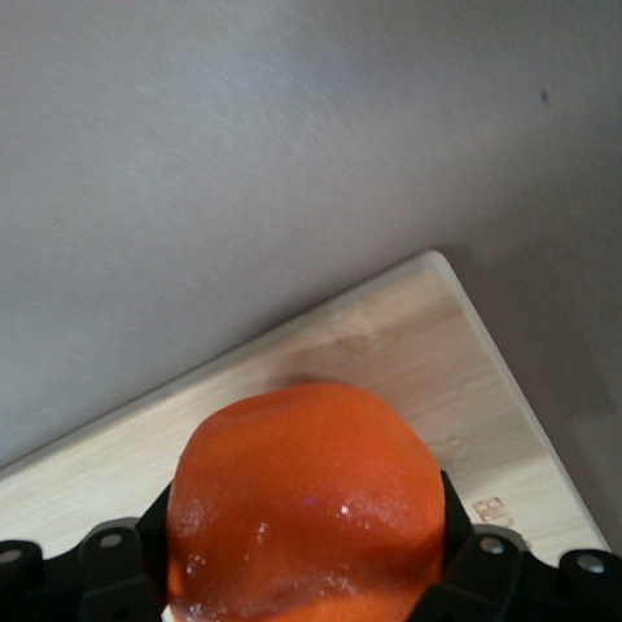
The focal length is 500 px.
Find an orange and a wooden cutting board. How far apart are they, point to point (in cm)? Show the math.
Orange: pixel (306, 515), depth: about 11.4 cm
Wooden cutting board: pixel (403, 336), depth: about 14.7 cm
Gap in the image plane: about 4.7 cm
Depth gap = 14.7 - 11.4 = 3.3 cm
Total distance = sqrt(gap in the image plane^2 + depth gap^2) = sqrt(4.7^2 + 3.3^2) = 5.7 cm
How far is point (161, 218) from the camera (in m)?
0.158
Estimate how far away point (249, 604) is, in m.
0.112
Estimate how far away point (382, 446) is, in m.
0.127
